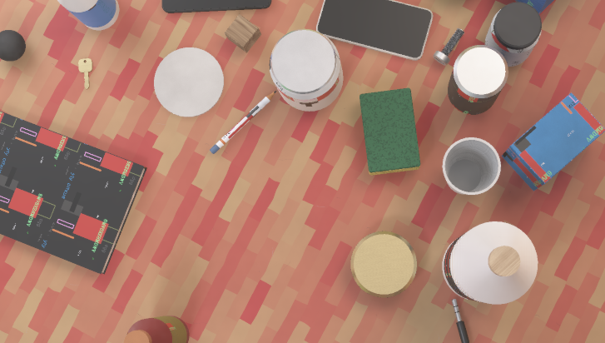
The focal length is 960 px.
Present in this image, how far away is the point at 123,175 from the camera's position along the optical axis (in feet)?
4.207

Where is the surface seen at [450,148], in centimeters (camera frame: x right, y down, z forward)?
(18.0, -2.8, 115.7)

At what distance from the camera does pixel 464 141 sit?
1.163 metres

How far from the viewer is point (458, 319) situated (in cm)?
122.9

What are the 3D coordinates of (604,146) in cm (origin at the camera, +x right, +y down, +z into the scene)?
(39.6, -3.2, 124.7)

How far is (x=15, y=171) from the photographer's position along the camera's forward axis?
4.252 ft

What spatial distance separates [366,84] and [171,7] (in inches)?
11.30

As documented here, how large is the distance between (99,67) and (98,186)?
0.167 m

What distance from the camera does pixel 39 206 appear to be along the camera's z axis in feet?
4.224

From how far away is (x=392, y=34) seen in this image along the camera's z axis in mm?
1281

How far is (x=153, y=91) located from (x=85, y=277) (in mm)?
268

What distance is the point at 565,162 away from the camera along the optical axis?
3.796 feet

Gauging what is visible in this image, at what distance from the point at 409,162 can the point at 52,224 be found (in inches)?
19.03

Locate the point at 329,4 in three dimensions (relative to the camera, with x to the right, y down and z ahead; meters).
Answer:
(0.037, -0.226, 1.293)

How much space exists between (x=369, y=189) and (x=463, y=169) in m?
0.127

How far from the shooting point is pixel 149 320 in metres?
1.150

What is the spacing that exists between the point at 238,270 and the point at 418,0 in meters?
0.436

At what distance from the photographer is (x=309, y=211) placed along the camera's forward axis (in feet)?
4.171
